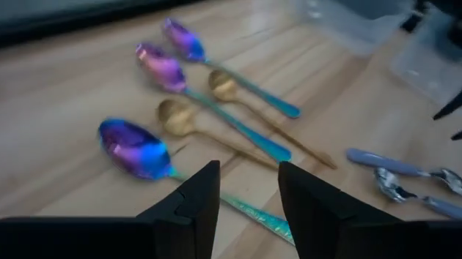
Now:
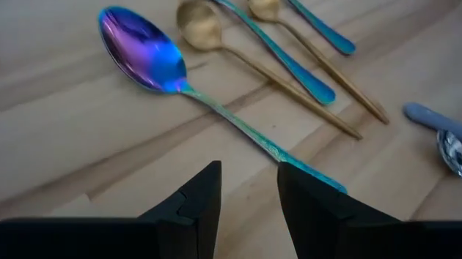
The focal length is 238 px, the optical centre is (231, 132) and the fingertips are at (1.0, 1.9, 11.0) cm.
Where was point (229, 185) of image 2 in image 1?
[220, 247]
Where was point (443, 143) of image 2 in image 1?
[378, 177]
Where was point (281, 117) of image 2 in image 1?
[252, 180]
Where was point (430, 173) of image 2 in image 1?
[375, 203]
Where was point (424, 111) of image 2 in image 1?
[362, 153]
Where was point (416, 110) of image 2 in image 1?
[355, 153]
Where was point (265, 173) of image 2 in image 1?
[247, 232]
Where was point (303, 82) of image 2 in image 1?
[263, 148]
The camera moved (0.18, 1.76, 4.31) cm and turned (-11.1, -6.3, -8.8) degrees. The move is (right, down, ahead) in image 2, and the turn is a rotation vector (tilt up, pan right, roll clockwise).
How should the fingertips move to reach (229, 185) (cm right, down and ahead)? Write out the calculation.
In image 1: (220, 247)
Lens distortion: small
Corrected for the turn = (220, 247) rotated by (11.1, 6.3, 8.8) degrees = (233, 193)
Disparity in y = 193 - 185 = 8 px, too small to triangulate
Depth: about 14.5 cm
Right of the camera = (x - centre x) * depth / focal length = (229 - 231) * 14.5 / 238 = -0.1 cm
Down from the camera = (y - centre y) * depth / focal length = (185 - 132) * 14.5 / 238 = 3.2 cm
From the fingertips = (right, down, depth) - fingertips = (-0.1, 3.2, 14.5) - (1.0, 1.9, 11.0) = (-1.1, 1.3, 3.5) cm
Between the fingers? no
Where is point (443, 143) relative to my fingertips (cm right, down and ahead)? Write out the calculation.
In image 1: (378, 177)
Lens distortion: small
Corrected for the turn = (378, 177) rotated by (11.1, 6.3, 8.8) degrees = (406, 157)
Disparity in x = 406 - 443 = -37 px
Pixels from centre = 406 - 231 = 175 px
Depth = (focal length * move right - pixels from centre * move ahead) / disparity = (238 * 0.18 - 175 * 4.31) / (-37) = (42.84 - 754.25) / (-37) = -711.41 / (-37) = 19.2 cm
Right of the camera: about 17.4 cm
Down from the camera: about 0.9 cm
From the fingertips = (right, down, depth) - fingertips = (17.4, 0.9, 19.2) - (1.0, 1.9, 11.0) = (16.4, -1.0, 8.2) cm
Between the fingers? no
